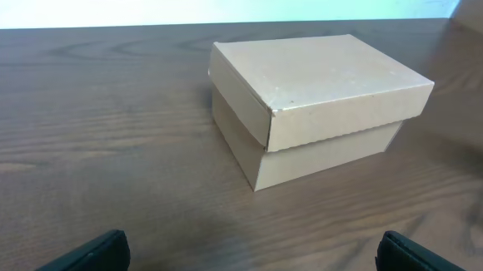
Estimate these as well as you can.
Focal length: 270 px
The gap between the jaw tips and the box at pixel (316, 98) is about 6.3 in.
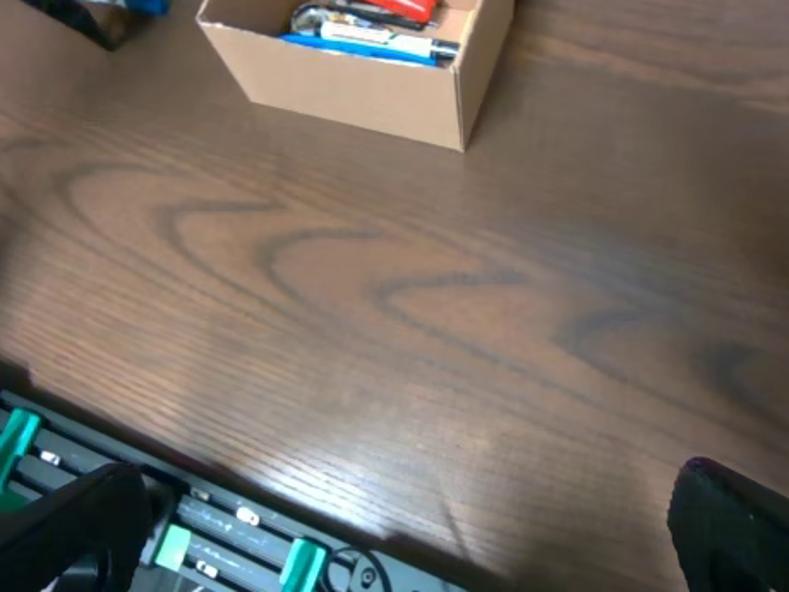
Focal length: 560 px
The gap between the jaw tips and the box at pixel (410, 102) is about 13.4 in.
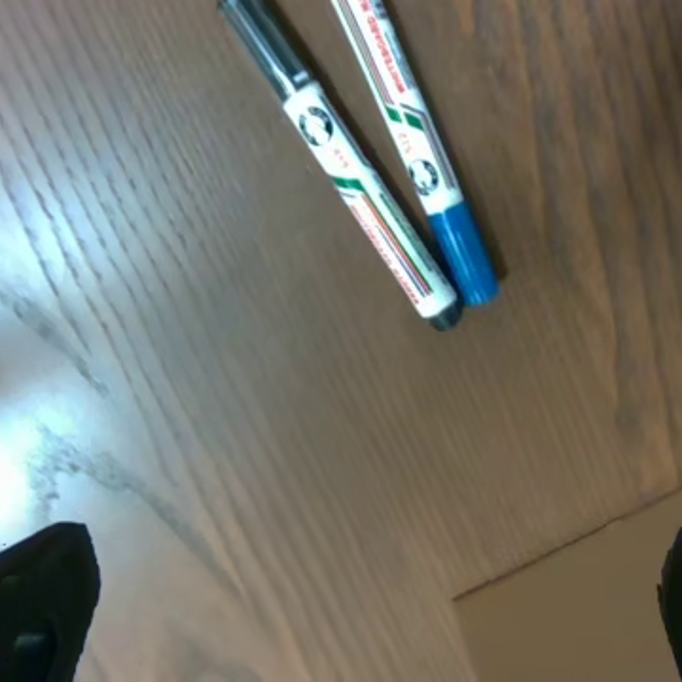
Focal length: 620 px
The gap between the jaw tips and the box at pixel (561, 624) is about 7.2 in.
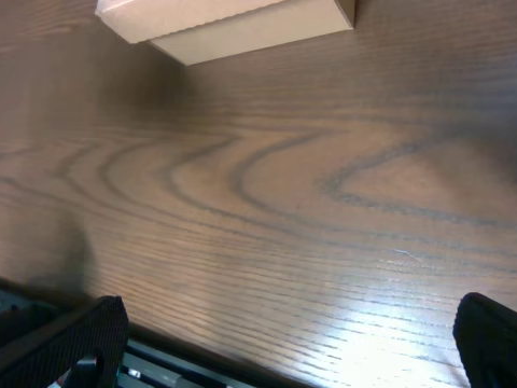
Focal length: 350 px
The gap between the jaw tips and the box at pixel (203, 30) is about 11.1 in.
